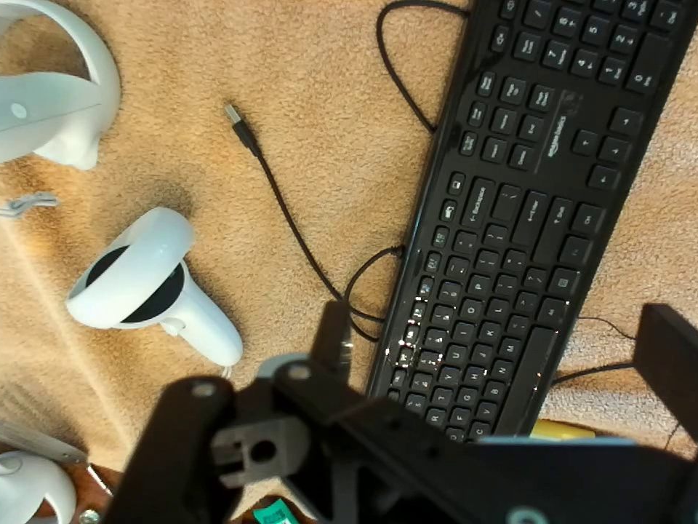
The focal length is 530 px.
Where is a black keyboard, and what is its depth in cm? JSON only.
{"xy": [566, 64], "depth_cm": 32.9}
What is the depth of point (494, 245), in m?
0.367
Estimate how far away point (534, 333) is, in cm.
39.1
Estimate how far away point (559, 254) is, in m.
0.371
